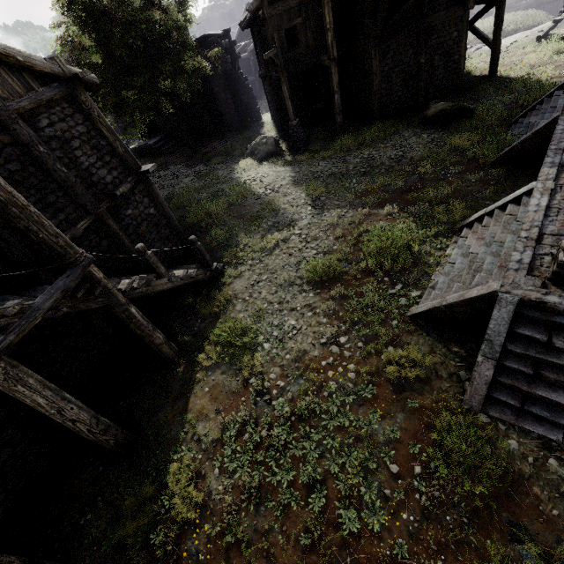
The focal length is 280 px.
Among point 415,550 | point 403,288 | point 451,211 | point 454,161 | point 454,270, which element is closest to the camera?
point 415,550

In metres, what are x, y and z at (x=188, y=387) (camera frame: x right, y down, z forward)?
(-2.53, 2.84, 7.60)

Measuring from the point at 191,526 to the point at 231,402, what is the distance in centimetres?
234

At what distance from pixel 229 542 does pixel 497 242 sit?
8.25 m

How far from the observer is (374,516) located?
4.68 m

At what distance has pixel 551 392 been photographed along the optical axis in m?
4.79

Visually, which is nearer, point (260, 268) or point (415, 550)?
point (415, 550)

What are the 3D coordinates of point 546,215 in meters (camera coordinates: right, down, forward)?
(5.83, -1.46, 6.21)

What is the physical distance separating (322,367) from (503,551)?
399cm

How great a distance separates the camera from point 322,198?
497 inches

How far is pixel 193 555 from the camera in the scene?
5.11m

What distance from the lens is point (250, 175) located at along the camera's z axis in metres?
15.9

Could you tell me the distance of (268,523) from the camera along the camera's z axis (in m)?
5.04

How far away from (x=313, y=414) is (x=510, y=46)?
92.7 ft

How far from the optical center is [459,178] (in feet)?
35.2

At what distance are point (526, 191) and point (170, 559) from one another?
11136 mm

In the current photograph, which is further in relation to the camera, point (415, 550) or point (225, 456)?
point (225, 456)

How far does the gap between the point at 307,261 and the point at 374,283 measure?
2519 mm

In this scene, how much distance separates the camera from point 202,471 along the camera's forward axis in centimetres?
600

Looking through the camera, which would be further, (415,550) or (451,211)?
(451,211)

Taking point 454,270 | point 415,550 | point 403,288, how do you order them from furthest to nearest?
point 403,288 > point 454,270 > point 415,550

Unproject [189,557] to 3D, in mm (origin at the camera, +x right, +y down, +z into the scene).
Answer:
(-1674, 5005, 5125)

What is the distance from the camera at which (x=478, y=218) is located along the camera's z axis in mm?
8102
